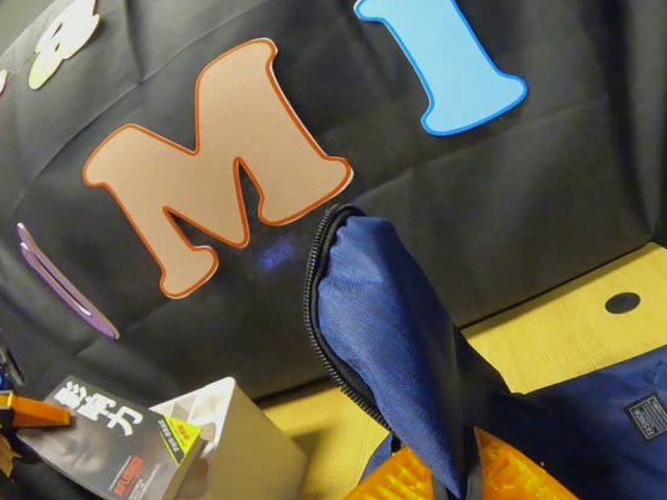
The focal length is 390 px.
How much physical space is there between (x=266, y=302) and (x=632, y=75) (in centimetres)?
70.3

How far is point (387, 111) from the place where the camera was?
47.9 cm

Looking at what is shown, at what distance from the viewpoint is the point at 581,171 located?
453 mm

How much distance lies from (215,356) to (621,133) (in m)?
0.804

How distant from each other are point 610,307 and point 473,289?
214 millimetres

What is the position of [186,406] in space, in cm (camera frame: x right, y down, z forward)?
(-27.0, 27.9, 56.5)

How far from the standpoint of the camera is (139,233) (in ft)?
1.877

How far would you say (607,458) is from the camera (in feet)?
0.654

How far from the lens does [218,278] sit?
58.9 centimetres

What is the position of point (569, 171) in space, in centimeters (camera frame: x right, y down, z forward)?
(32.6, -13.7, 45.6)

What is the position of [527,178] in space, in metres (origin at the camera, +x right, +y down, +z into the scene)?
(0.263, -0.119, 0.470)

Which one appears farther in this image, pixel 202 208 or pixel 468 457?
pixel 202 208

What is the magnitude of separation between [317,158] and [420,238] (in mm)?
192

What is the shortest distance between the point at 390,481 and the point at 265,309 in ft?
1.737

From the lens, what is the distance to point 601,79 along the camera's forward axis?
403mm

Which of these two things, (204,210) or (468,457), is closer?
(468,457)

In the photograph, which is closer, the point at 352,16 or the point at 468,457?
the point at 468,457

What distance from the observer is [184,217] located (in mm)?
554

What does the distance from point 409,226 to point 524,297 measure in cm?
23.4

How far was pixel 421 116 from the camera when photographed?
0.471 meters

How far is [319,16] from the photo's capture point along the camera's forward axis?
18.20 inches
